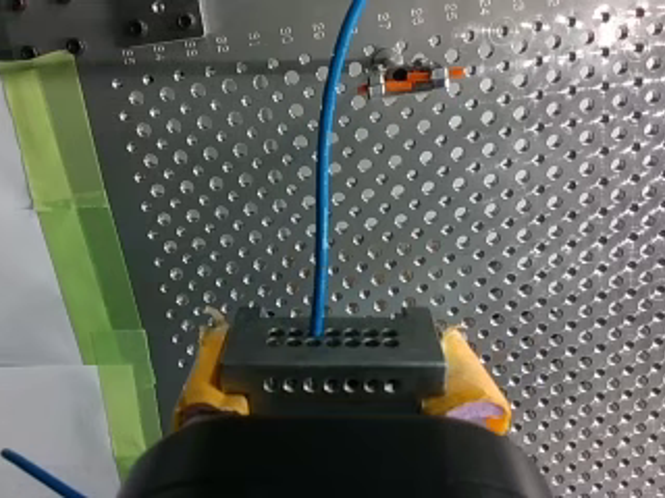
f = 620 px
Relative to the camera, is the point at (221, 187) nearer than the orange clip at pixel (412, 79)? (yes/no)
No.
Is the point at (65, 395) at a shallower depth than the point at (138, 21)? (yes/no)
No.
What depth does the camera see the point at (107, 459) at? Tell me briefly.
About 490 mm from the camera.
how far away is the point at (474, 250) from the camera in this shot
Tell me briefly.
Approximately 428 mm.
